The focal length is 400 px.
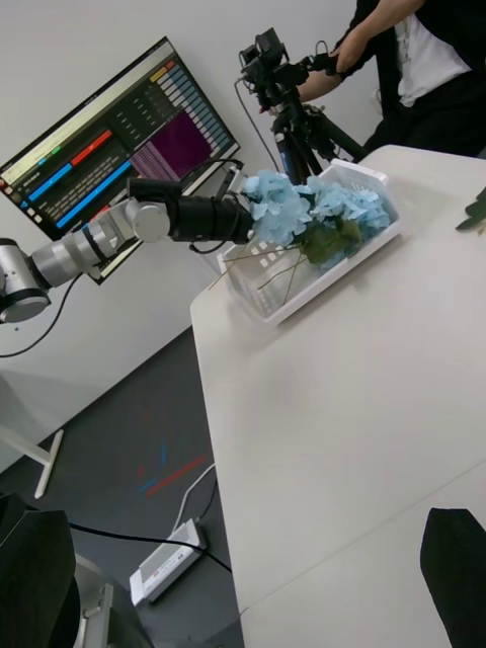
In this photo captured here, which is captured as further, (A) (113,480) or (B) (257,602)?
(A) (113,480)

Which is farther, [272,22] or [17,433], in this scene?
[17,433]

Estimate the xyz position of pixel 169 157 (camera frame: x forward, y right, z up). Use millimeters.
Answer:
(2031, -349, 861)

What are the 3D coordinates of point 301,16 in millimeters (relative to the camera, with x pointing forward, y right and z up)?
(2122, 342, 1667)

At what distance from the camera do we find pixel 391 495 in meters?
0.451

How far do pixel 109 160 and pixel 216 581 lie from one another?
6.021ft

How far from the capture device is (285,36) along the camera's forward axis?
7.059 feet

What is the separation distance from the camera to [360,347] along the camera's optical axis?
0.637m

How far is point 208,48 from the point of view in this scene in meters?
2.096

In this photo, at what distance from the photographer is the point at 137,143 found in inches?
76.04

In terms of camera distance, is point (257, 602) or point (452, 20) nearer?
point (257, 602)

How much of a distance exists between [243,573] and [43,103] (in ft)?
7.741

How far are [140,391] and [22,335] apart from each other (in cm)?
85.6

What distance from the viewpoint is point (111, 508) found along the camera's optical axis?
2076 millimetres

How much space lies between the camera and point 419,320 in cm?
59.7

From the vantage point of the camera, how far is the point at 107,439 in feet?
8.519

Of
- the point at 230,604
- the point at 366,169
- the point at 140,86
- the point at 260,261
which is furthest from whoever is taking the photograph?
the point at 140,86

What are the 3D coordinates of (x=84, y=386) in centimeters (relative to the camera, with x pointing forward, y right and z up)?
(295.4, -114.0, -45.3)

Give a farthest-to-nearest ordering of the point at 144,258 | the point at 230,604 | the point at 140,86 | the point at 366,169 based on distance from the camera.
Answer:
the point at 144,258, the point at 140,86, the point at 230,604, the point at 366,169

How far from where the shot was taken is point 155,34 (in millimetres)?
2016

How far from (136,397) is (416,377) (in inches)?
95.63

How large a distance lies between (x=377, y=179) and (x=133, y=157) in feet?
5.017

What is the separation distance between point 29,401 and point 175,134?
2163mm
